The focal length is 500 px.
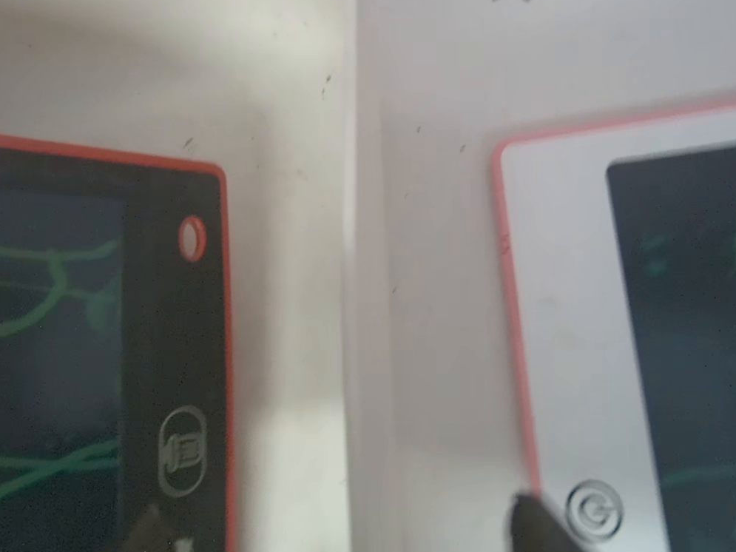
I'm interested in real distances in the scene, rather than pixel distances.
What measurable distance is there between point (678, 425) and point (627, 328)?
0.024m

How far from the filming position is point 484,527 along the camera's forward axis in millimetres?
147

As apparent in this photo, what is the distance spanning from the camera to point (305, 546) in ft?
0.505

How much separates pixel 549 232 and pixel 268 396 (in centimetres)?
9.6

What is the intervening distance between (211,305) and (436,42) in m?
0.111

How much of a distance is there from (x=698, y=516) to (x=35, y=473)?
15.9 cm

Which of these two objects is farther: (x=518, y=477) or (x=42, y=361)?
(x=518, y=477)

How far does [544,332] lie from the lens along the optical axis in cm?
15.1

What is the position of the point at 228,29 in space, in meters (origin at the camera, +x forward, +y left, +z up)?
(0.153, 0.046, 0.076)

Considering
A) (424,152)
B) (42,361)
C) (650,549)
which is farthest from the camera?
(424,152)

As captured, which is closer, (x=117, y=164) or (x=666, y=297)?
(x=117, y=164)

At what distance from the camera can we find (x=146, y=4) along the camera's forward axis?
13.5 centimetres

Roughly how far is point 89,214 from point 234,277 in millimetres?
54

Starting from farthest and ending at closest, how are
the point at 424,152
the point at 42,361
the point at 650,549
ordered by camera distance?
the point at 424,152
the point at 650,549
the point at 42,361

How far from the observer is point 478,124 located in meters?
0.164

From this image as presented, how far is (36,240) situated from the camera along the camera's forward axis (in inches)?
4.24

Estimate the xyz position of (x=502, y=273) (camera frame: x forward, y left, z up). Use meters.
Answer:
(0.156, -0.038, 0.001)

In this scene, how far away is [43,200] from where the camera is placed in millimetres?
107

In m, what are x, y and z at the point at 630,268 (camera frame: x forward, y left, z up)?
(0.151, -0.070, 0.003)

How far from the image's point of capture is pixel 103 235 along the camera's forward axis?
0.117m

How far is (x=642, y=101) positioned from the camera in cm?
15.9

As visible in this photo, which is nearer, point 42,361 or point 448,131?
point 42,361

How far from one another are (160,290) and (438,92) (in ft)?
0.350
